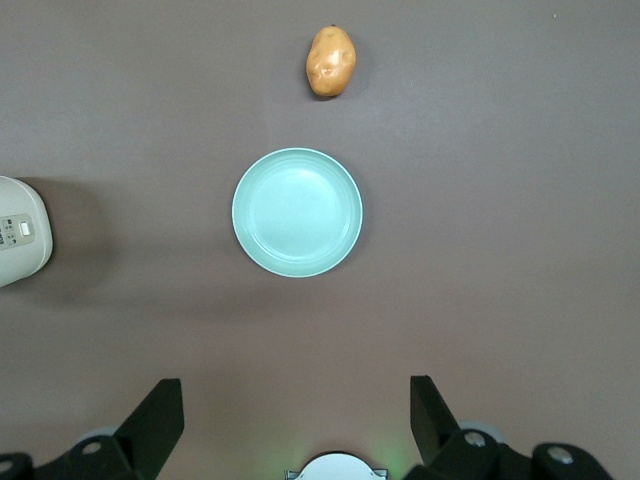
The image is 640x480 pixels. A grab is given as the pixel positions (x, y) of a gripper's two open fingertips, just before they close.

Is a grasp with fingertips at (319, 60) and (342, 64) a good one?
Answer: No

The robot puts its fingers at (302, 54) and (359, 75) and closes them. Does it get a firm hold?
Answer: Yes

